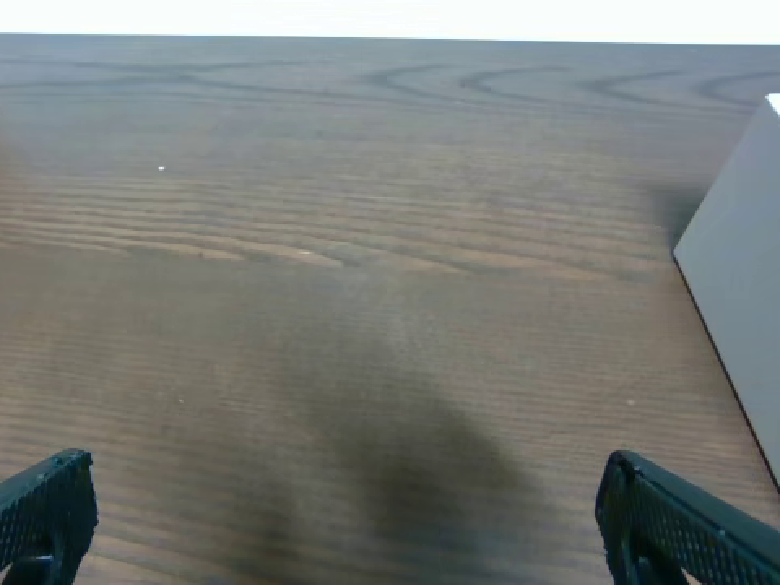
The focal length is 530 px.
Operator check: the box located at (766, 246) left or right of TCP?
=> right
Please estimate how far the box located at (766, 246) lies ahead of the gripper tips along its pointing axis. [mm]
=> approx. 149 mm
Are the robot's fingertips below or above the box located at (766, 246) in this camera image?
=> below
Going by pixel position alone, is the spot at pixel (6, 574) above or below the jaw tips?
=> below
